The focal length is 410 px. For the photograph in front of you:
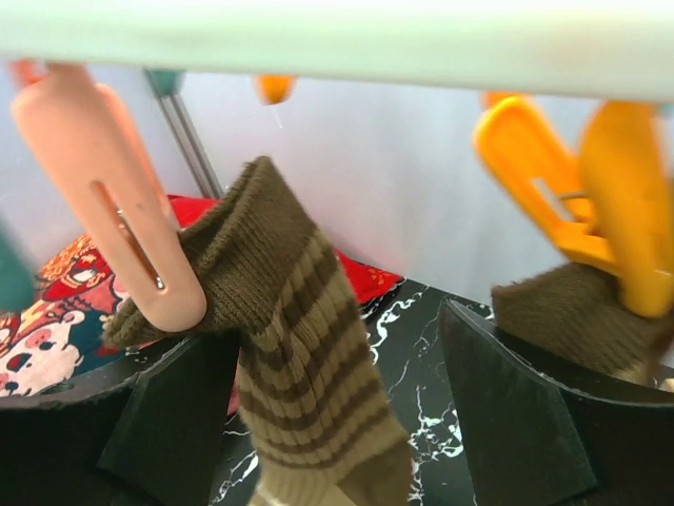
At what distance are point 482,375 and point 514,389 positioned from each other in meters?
0.019

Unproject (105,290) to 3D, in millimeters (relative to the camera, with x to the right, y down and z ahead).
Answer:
(-285, 40, 496)

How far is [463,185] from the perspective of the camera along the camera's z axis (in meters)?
0.475

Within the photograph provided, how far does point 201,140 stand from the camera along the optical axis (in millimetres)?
720

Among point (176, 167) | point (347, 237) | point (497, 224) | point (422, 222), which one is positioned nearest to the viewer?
point (497, 224)

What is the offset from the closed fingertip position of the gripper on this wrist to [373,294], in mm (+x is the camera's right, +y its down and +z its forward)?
(49, 35, 462)

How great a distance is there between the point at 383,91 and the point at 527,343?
405 mm

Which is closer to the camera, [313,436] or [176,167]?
[313,436]

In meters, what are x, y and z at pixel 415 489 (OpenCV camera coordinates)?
(0.076, 0.238, 0.419)

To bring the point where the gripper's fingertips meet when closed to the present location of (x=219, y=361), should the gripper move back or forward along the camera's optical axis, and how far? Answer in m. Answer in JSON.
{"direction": "back", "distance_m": 0.025}

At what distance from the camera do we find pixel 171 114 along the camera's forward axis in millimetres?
687

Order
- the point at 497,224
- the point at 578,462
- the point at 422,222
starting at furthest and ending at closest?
the point at 422,222 > the point at 497,224 > the point at 578,462

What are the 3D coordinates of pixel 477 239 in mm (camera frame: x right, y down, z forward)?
(171, -22, 515)

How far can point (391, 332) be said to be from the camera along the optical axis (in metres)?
0.573

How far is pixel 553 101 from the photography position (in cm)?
36.2

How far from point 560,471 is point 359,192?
528 mm

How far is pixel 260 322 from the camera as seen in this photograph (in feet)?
0.356

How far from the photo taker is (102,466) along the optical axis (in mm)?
65

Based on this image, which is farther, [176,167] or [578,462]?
[176,167]

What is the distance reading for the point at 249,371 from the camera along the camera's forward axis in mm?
126

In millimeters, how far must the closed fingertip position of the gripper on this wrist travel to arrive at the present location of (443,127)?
350

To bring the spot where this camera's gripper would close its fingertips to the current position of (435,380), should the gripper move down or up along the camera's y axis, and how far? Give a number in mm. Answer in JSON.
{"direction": "down", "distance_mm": 131}

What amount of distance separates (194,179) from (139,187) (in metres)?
0.743

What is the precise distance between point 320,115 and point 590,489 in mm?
514

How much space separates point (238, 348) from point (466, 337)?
7.4 centimetres

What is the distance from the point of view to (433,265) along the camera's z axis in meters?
0.592
